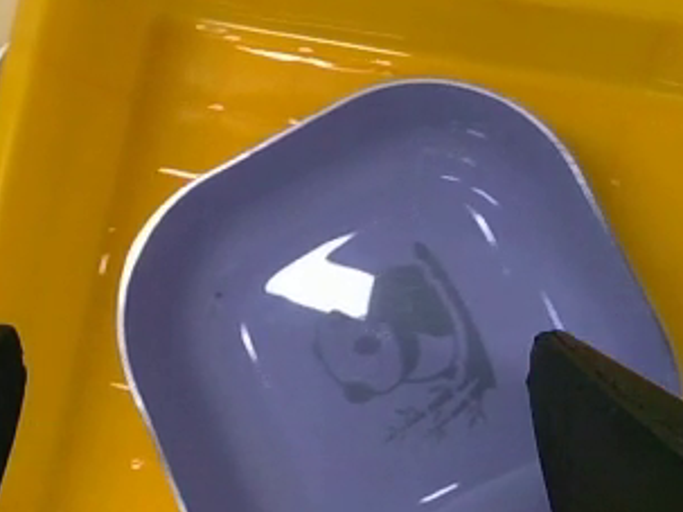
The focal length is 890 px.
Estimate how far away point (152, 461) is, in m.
0.308
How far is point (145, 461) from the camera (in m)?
0.308
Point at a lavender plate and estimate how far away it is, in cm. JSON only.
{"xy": [339, 298], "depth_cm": 29.2}
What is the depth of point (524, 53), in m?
0.274
